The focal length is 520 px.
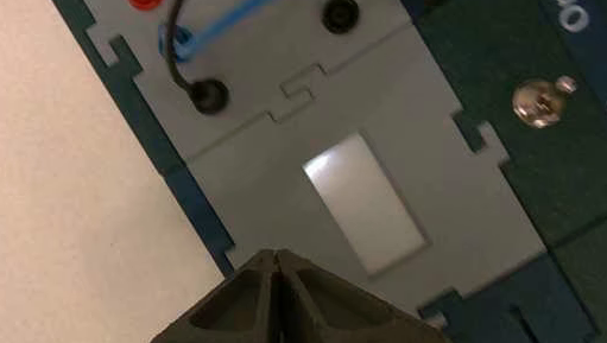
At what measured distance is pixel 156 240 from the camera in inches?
10.90

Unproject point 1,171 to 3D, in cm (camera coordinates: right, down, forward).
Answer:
(-16.8, 0.0, 26.9)

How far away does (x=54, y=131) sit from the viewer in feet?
0.89

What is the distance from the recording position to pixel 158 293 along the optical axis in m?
0.28

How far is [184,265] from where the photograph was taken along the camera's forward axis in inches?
10.96

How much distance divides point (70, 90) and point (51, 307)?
12.3 cm

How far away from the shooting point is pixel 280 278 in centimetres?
12.2

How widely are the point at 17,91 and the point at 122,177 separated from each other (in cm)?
7.5

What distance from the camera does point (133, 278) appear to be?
27.7 cm

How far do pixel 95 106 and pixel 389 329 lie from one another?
0.23 metres

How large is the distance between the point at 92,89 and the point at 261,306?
21.3cm

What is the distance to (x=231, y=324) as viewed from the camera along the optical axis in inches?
3.61

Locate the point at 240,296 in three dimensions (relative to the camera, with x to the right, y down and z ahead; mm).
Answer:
(-13, 26, 104)

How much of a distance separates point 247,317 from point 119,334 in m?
0.22

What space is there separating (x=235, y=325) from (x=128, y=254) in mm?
204

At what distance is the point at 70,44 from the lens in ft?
0.88

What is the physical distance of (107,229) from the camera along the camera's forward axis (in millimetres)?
275

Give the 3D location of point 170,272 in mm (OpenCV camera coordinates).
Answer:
(-74, 56, 278)
